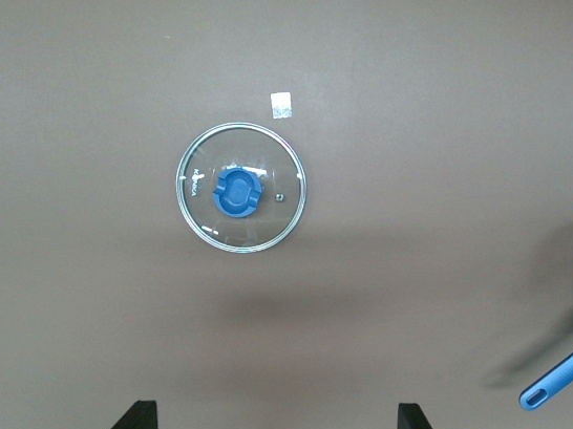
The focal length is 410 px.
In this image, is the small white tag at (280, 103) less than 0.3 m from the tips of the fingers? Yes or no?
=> No
